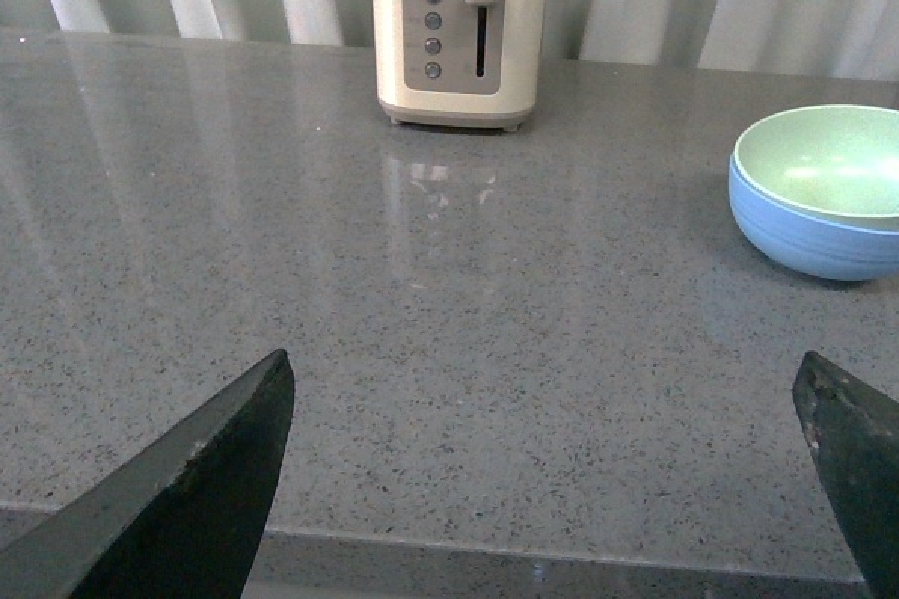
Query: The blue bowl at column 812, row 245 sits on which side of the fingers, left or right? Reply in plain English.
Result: To reach the blue bowl at column 812, row 245, the hand has to go right.
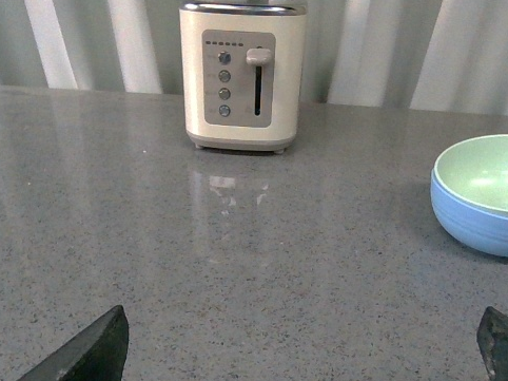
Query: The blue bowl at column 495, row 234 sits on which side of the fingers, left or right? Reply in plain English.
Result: To reach the blue bowl at column 495, row 234, the hand has to go right.
